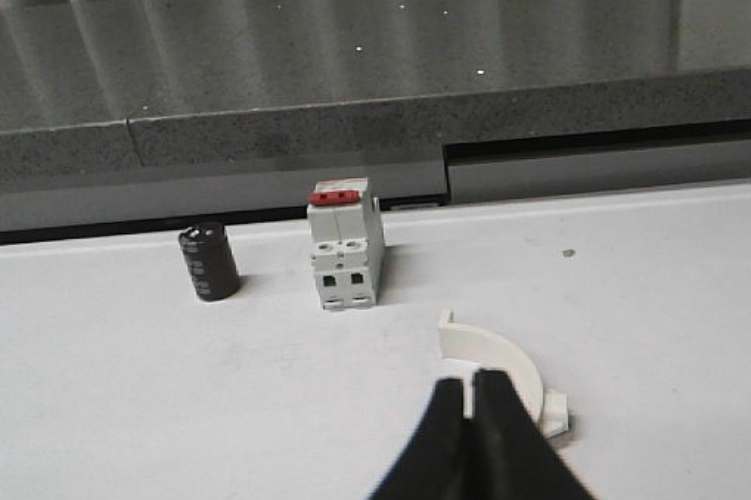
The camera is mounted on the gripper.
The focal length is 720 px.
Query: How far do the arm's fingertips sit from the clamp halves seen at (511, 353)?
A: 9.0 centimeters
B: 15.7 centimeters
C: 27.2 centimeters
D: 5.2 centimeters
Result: C
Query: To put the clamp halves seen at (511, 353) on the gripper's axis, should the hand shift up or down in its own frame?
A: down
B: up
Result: A
